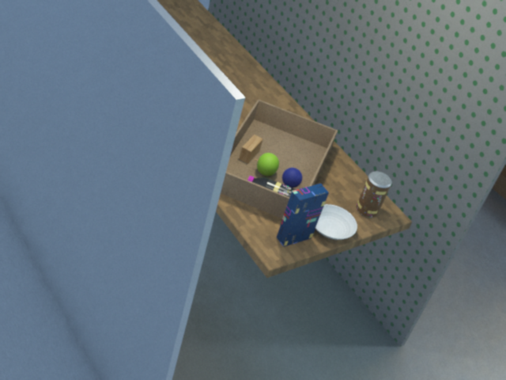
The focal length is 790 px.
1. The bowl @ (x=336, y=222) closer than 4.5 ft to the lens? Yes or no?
No
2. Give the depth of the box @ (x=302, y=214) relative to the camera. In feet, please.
About 6.6 ft
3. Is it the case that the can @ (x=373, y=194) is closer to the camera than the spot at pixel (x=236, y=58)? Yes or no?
Yes
